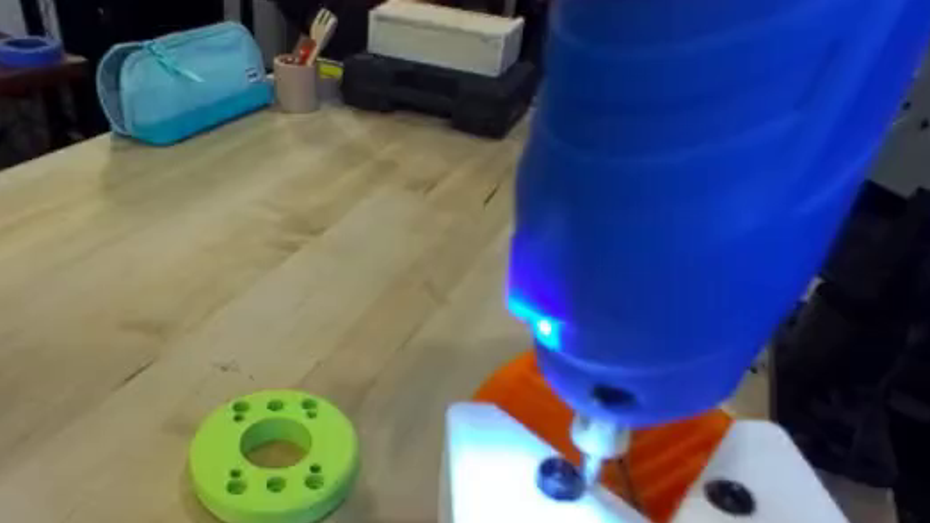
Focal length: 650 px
object length the blue pencil case (centimetres):
20.0
